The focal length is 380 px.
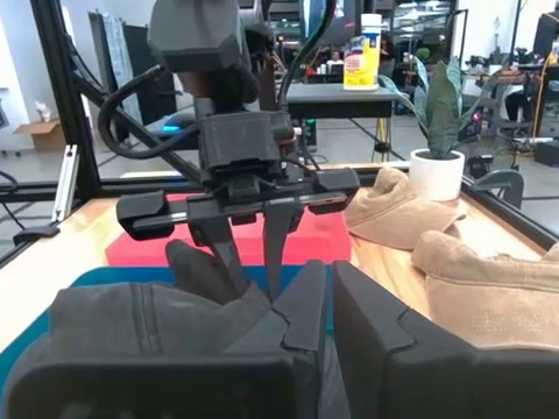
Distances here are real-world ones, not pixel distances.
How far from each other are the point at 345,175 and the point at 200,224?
11.9cm

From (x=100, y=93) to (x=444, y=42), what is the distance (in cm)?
501.4

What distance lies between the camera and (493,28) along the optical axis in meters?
4.47

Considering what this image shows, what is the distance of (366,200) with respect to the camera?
0.56m

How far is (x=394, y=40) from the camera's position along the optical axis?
4749mm

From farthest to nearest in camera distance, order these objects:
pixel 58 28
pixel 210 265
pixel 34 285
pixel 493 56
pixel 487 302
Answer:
pixel 493 56 > pixel 58 28 > pixel 34 285 > pixel 487 302 > pixel 210 265

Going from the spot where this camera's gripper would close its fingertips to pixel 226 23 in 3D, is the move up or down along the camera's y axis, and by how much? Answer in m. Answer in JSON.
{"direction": "up", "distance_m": 0.140}

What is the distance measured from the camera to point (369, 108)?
3.475 ft

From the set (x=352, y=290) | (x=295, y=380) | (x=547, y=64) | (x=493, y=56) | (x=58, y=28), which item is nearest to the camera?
(x=295, y=380)

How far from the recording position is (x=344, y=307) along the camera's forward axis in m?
0.09

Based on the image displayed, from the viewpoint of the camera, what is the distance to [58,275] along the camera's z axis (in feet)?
1.61

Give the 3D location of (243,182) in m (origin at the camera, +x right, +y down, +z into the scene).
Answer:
(-0.026, -0.020, 0.283)

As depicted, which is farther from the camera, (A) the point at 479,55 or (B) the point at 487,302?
(A) the point at 479,55

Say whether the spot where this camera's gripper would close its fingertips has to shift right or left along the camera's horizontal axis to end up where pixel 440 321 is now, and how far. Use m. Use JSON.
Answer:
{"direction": "right", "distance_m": 0.141}

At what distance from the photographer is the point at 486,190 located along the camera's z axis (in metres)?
0.66

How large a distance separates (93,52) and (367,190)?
5275mm

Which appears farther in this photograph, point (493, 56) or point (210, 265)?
point (493, 56)

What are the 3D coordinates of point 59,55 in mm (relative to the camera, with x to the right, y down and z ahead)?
(-378, -266, 663)

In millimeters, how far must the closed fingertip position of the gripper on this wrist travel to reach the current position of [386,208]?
454

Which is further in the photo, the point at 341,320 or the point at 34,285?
the point at 34,285

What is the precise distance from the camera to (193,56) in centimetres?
24.1

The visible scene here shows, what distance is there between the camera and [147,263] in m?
0.40

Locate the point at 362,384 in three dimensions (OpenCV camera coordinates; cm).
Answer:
(1.6, 3.4, 7.3)

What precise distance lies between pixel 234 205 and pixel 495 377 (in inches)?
10.39

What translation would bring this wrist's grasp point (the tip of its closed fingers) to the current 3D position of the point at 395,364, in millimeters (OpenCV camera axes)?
(3, 5, -51)

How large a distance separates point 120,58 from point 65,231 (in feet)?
16.82

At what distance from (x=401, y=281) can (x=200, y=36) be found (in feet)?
1.10
